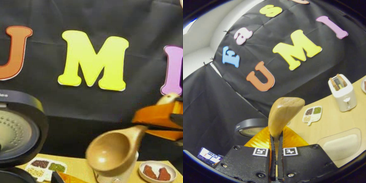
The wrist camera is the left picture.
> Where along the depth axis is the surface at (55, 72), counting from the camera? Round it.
88 cm
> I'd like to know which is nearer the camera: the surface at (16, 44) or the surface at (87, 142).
The surface at (16, 44)
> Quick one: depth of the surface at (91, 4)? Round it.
87 cm
